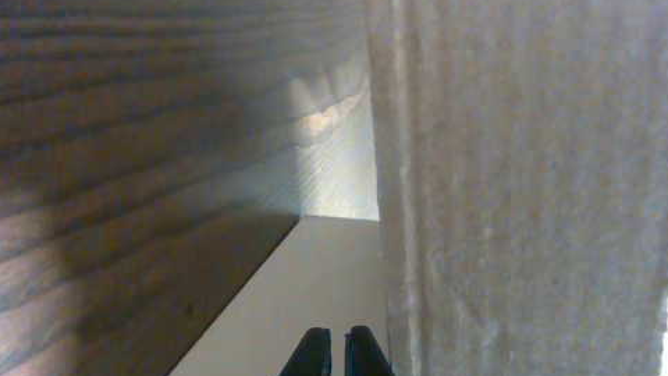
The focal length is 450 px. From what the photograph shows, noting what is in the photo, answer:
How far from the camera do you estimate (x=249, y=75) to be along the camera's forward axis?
0.731 feet

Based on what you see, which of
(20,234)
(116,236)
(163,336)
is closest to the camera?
(20,234)

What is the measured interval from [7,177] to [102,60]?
0.146 feet

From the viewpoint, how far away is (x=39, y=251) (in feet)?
0.383

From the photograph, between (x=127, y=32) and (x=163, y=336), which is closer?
(x=127, y=32)

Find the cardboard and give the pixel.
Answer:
(542, 148)

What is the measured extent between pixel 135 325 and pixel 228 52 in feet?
0.394

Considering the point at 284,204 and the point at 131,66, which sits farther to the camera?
the point at 284,204

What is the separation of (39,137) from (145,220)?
1.90 inches

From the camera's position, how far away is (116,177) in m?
0.141

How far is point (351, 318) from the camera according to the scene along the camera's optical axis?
0.631ft

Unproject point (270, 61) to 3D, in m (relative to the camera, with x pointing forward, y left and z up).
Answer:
(0.245, 0.034, 0.068)

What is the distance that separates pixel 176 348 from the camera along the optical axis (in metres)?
0.175

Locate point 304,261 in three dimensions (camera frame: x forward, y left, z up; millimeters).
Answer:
(248, 16, -40)

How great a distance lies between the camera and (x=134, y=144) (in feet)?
0.487

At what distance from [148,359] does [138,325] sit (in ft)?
0.050

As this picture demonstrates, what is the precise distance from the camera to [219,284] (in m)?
0.205

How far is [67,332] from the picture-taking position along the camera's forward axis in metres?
0.126
